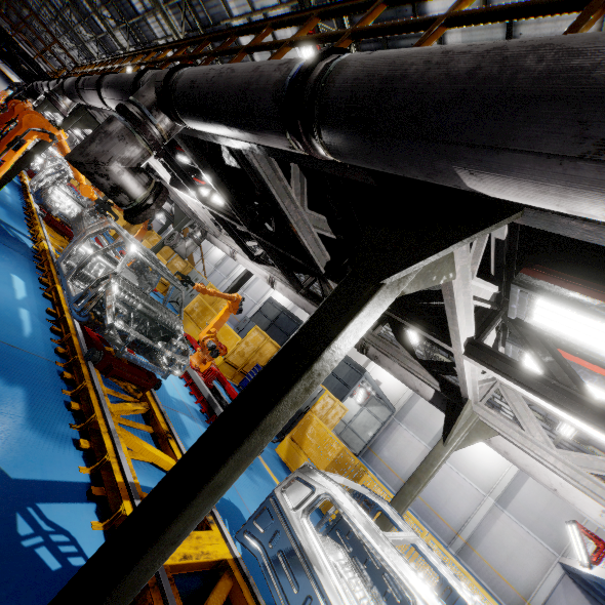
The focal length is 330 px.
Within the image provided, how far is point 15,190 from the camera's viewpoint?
1186cm

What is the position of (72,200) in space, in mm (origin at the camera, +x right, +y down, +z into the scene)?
(-7706, -3396, 10995)

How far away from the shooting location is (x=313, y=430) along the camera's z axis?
911 cm

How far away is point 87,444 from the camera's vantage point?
356cm

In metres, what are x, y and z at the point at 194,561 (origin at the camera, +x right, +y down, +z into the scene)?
(-1.05, 2.51, 3.11)

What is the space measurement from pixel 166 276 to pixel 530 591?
82.8ft

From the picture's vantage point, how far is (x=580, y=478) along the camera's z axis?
3790mm

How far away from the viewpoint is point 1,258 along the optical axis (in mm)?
6074

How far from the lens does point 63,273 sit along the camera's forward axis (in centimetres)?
603

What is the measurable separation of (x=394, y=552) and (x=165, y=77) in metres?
4.12

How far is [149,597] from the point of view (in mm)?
2453

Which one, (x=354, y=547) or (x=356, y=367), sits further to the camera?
(x=356, y=367)

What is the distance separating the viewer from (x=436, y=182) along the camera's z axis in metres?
1.44

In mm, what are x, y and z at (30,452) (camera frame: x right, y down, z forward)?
(-2544, 1407, 3003)

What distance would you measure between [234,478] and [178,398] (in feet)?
20.2

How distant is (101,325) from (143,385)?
1200mm

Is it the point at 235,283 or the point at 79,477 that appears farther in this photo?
the point at 235,283

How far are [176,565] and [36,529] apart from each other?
4.00 ft

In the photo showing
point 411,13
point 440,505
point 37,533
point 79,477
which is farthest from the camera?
point 440,505

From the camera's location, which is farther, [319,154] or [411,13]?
[411,13]

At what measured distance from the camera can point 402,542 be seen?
2.52 metres

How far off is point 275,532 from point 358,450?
2394 cm

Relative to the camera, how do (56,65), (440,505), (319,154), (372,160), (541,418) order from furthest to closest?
(56,65) → (440,505) → (541,418) → (319,154) → (372,160)
